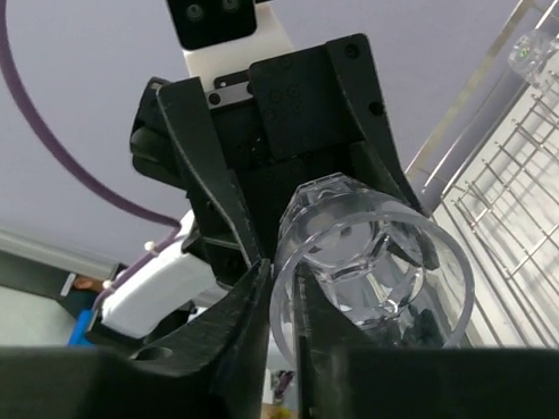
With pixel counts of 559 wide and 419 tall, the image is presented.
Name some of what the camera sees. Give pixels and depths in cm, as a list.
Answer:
- tumbler (380,251): 18.7 cm

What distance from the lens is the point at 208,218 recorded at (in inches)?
8.65

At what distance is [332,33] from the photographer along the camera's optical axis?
617mm

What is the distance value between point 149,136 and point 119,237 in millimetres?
549

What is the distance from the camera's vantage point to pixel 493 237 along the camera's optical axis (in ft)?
1.884

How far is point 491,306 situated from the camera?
53.3 cm

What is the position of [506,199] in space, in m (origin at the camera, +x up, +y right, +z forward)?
(0.014, 0.302, 0.580)

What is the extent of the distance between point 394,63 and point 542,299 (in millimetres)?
372

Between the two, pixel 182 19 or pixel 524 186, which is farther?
pixel 524 186

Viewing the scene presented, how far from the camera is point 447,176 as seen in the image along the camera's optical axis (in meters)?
0.727

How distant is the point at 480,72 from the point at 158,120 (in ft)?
1.442

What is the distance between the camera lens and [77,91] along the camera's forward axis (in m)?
0.658

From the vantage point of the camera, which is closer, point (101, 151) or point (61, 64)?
point (61, 64)

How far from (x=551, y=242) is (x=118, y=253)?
0.682m

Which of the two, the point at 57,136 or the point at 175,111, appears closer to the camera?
the point at 175,111

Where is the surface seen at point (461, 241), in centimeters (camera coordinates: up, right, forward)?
(-4.6, 26.4, 63.4)

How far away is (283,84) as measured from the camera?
22.2cm

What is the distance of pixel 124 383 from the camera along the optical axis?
0.043 metres
